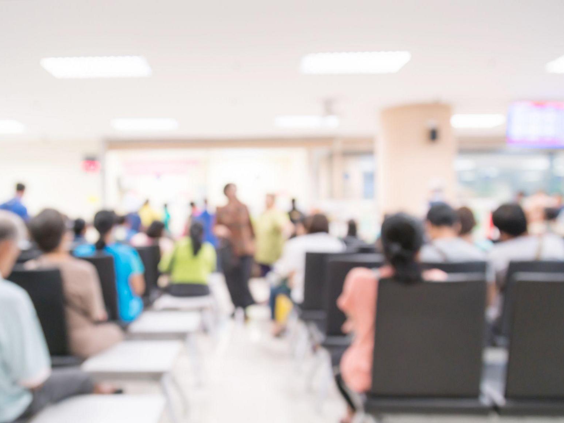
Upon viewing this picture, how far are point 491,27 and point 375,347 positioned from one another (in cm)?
329

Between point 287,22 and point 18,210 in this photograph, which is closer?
point 287,22

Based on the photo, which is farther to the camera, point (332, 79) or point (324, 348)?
point (332, 79)

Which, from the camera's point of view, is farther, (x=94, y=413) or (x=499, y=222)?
(x=499, y=222)

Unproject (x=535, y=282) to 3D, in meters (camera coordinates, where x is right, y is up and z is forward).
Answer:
(0.91, -0.26, 1.58)

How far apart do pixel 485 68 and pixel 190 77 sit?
11.2 ft

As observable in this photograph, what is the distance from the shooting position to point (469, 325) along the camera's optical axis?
5.41 ft

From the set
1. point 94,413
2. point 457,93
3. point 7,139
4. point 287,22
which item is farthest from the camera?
point 7,139

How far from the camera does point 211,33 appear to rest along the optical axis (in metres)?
3.66

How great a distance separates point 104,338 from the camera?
6.97ft

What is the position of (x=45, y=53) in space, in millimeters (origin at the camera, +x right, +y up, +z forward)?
(-2338, 1561, 3958)

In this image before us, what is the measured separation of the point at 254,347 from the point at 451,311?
2.54m

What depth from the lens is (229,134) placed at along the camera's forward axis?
9.14 m

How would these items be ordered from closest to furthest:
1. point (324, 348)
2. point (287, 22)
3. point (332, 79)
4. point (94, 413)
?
point (94, 413) → point (324, 348) → point (287, 22) → point (332, 79)

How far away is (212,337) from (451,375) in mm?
2735

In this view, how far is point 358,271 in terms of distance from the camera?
175 cm

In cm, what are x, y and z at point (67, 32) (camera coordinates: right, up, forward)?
(-185, 154, 347)

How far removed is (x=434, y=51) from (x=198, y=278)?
322 cm

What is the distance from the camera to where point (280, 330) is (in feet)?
13.8

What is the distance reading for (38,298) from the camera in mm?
1853

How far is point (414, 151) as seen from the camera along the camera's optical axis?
688cm

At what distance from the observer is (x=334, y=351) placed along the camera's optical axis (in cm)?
228

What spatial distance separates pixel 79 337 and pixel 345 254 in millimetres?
1779
